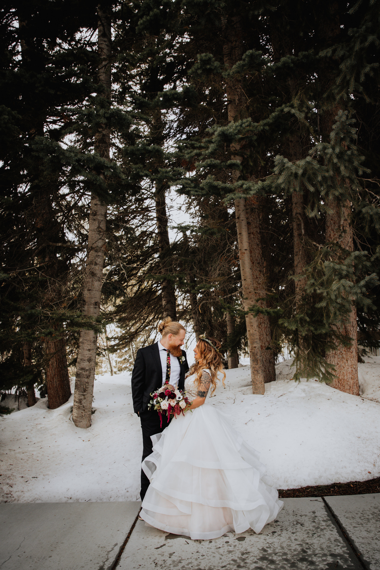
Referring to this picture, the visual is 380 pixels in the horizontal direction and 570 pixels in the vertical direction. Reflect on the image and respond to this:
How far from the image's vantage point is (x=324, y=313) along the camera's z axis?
17.7 feet

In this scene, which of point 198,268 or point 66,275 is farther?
point 198,268

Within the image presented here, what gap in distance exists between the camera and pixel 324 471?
4.29m

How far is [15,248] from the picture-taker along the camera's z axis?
6496mm

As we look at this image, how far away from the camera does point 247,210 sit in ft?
24.3

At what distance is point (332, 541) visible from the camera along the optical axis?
2932 mm

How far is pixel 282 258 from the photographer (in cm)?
890

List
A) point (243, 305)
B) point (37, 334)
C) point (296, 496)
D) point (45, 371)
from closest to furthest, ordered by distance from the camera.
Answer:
1. point (296, 496)
2. point (37, 334)
3. point (243, 305)
4. point (45, 371)

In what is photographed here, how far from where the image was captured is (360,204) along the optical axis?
17.6 ft

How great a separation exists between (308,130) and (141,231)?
5.35 metres

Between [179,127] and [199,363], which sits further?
[179,127]

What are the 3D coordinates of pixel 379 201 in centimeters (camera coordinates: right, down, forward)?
(331, -146, 546)

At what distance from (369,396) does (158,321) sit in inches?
251

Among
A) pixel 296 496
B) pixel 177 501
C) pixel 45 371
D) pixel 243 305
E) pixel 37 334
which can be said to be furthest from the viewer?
pixel 45 371

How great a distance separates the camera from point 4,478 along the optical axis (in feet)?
14.6

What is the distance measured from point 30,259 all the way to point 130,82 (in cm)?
477

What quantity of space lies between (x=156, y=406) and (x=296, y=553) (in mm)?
1801

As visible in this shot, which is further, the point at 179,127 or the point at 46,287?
the point at 179,127

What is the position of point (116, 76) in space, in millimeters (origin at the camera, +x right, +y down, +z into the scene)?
(-1547, -4419, 6629)

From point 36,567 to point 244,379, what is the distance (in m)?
6.08

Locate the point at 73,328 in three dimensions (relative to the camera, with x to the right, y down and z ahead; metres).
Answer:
(-1.92, 0.72, 5.16)

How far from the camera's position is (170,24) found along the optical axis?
19.2 ft

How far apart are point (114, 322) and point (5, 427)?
421 centimetres
